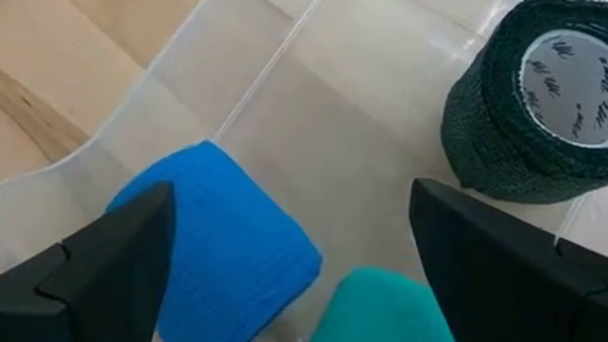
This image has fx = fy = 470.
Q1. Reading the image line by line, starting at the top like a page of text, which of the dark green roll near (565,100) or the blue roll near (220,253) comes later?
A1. The blue roll.

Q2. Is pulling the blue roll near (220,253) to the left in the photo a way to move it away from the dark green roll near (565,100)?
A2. Yes.

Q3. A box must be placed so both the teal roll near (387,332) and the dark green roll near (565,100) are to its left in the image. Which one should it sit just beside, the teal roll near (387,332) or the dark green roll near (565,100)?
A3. The dark green roll.

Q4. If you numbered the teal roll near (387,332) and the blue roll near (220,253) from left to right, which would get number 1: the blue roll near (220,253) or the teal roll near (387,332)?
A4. The blue roll.

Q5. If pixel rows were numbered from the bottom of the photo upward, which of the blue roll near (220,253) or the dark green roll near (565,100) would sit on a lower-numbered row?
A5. The blue roll.

